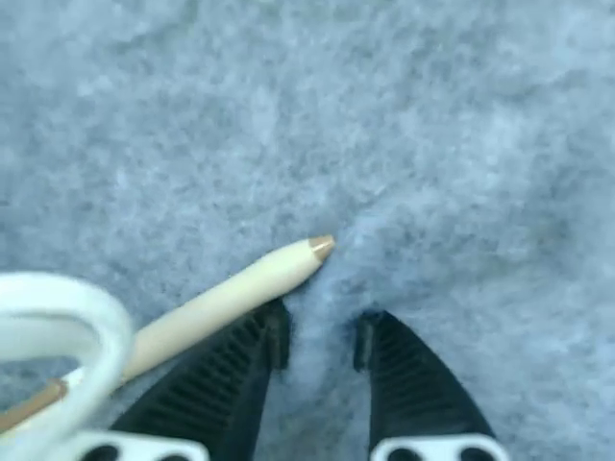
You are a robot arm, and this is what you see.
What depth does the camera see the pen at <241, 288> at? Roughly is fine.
~11 centimeters.

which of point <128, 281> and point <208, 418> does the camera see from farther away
Point <128, 281>.

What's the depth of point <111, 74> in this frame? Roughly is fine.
~10 centimeters.

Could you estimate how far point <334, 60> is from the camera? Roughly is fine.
~9 centimeters.

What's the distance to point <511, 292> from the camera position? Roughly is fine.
~11 centimeters.

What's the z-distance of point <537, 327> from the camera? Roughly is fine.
~12 centimeters.

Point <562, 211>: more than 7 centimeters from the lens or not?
Yes.

